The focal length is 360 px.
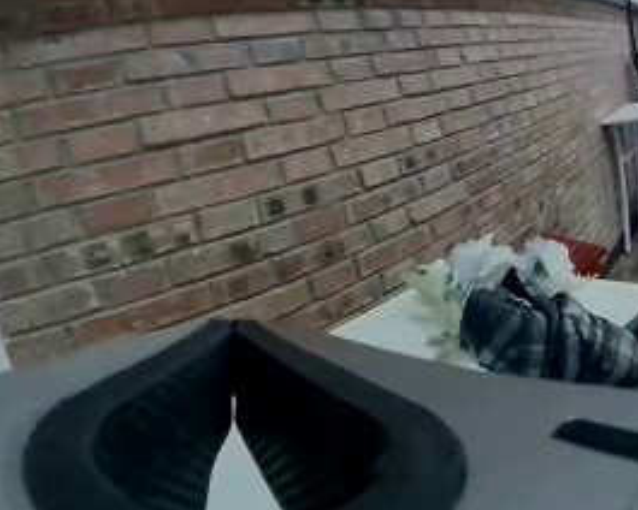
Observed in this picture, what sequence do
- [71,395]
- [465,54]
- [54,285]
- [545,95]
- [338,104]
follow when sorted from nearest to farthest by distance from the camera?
[71,395] < [54,285] < [338,104] < [465,54] < [545,95]

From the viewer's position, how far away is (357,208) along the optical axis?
2.566ft

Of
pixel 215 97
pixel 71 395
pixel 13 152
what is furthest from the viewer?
pixel 215 97

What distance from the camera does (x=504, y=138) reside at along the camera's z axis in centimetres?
109.0

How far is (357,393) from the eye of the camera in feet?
0.266

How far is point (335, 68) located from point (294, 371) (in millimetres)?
748

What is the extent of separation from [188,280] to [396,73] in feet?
2.172

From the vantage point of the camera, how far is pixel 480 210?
103.8cm

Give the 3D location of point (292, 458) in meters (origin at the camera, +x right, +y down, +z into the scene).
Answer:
(-0.005, 0.054, 0.096)

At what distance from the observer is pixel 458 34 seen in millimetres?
938

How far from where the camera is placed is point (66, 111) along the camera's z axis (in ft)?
1.443

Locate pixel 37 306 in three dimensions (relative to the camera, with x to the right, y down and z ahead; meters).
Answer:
(-0.423, 0.107, 0.471)

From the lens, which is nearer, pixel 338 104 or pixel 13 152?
pixel 13 152

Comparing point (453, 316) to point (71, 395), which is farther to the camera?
point (453, 316)

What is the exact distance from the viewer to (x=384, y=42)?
77.7 cm

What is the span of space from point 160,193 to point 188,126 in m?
0.128

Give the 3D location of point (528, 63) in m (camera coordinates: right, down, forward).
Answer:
(0.813, -0.644, 1.183)

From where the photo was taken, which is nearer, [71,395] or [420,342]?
[71,395]

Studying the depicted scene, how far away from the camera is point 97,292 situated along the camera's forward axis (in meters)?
0.520

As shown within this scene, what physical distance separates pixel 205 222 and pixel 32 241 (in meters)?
0.286

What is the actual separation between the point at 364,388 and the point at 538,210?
1403 mm

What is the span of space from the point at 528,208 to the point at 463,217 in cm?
38.4

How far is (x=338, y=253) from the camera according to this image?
0.770 m
